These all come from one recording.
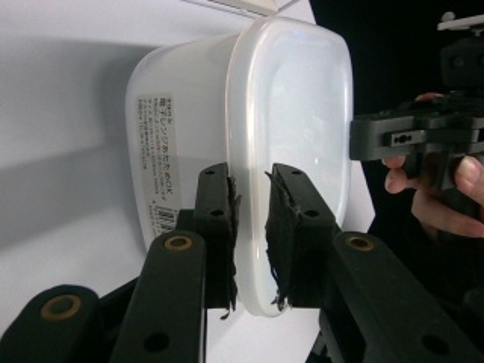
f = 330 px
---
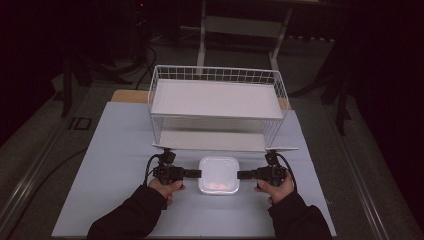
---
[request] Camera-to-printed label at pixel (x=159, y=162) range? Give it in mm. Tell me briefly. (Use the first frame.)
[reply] 141 mm, roughly.
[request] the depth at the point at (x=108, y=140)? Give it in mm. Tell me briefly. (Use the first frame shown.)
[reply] Somewhere near 149 mm.
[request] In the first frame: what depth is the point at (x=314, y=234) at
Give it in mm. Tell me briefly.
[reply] Maybe 77 mm.
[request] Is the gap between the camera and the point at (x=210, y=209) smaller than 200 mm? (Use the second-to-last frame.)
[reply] yes
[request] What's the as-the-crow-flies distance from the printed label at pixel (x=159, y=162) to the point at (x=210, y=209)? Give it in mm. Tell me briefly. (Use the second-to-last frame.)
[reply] Best guess: 67 mm.
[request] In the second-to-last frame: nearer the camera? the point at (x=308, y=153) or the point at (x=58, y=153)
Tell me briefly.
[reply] The point at (x=58, y=153) is closer to the camera.
